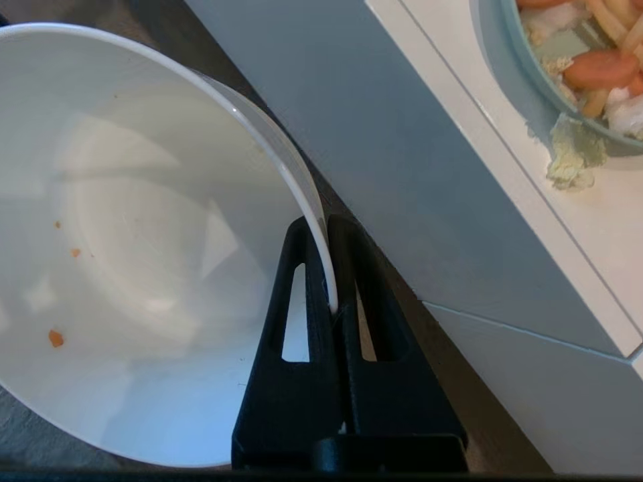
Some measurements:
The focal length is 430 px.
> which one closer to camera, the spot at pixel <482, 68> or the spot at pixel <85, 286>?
spot at pixel <85, 286>
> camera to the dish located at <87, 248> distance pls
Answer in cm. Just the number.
16.2
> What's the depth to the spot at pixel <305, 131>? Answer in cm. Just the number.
48.8
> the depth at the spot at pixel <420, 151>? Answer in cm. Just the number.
31.5
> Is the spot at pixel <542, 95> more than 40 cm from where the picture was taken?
no
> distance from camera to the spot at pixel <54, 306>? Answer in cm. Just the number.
15.2
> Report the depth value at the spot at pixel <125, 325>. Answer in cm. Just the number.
16.7
